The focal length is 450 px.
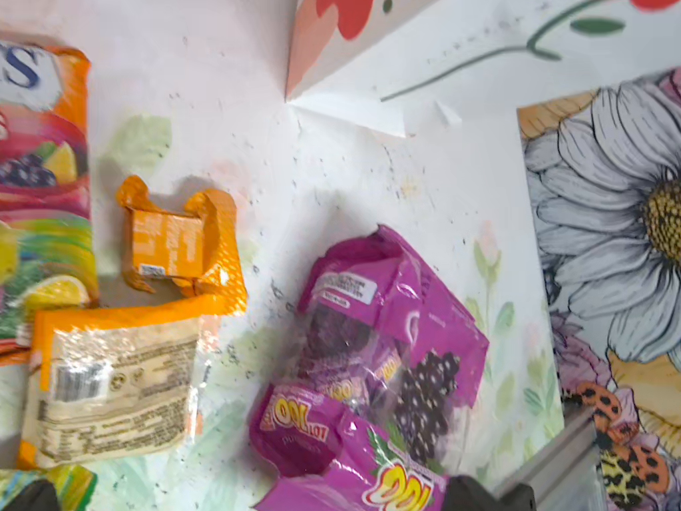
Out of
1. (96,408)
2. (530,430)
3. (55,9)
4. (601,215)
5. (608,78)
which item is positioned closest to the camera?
(96,408)

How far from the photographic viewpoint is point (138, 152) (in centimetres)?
23.7

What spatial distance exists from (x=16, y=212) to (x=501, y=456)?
1.599 ft

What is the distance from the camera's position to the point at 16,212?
16.0 cm

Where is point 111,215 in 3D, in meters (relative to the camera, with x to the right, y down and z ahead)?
(-0.124, -0.020, 0.223)

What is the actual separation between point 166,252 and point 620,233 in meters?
0.604

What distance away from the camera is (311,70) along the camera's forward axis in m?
0.300

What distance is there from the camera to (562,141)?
0.674 m

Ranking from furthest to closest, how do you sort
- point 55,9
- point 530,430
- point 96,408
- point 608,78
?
point 530,430 > point 608,78 > point 55,9 > point 96,408

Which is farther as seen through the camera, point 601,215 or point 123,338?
point 601,215

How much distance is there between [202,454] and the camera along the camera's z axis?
25.0cm

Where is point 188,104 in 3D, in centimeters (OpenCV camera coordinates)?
(-9.5, -8.7, 26.3)

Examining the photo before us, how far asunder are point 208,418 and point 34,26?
21.9 cm

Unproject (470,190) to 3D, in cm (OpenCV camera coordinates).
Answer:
(13.0, -6.4, 50.9)

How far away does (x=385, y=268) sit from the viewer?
0.945 ft

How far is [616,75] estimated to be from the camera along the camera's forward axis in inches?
10.65

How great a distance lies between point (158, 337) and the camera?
0.682 ft

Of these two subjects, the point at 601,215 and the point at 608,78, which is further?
the point at 601,215

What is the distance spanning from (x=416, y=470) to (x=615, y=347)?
49.4 centimetres

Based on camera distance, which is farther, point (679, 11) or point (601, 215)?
point (601, 215)

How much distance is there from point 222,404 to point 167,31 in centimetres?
21.4

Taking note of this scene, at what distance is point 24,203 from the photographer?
0.163 m

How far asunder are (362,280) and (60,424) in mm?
180
